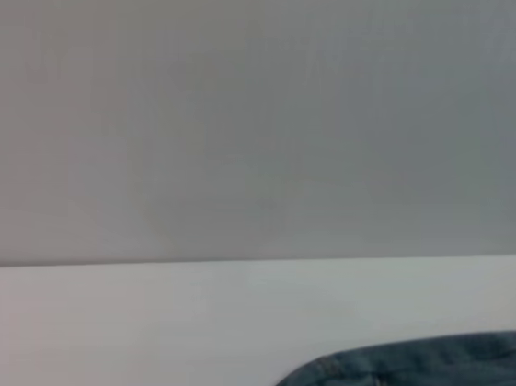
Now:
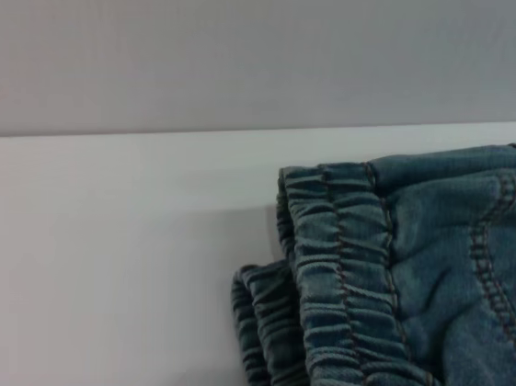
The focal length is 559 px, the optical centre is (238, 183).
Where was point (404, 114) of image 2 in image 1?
[371, 238]
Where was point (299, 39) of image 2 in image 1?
[291, 188]
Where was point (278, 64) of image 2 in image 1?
[276, 204]
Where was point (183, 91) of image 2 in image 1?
[207, 221]
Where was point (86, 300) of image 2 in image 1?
[136, 378]
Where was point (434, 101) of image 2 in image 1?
[393, 230]
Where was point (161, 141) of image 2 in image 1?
[188, 256]
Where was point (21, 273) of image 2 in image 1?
[89, 357]
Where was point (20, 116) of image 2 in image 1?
[87, 238]
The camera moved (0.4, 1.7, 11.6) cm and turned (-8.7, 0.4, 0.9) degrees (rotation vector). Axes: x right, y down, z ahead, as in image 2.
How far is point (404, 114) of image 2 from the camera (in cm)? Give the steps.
Same point in image 1: (371, 238)
Lens distortion: small
With the camera's turn undone = (371, 238) rotated by (8.7, -0.4, -0.9) degrees = (367, 151)
Shift in x = 367 - 404 = -37 px
Pixels from centre = 367 - 238 = 129 px
Depth = (focal length · move right - pixels from centre · move ahead) / shift = (559 · 0.4 - 129 · 11.6) / (-37) = (223.6 - 1496.4) / (-37) = -1272.8 / (-37) = 34.4 cm
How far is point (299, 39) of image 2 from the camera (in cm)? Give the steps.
Same point in image 1: (291, 188)
Lens distortion: small
With the camera's turn undone = (291, 188) rotated by (8.7, -0.4, -0.9) degrees = (287, 102)
Shift in y = 102 - 39 = 63 px
Pixels from centre = 102 - 183 = -81 px
Depth = (focal length · move down - pixels from centre · move ahead) / shift = (559 · 1.7 - (-81) · 11.6) / 63 = (950.3 - (-939.6)) / 63 = 1889.9 / 63 = 30.0 cm
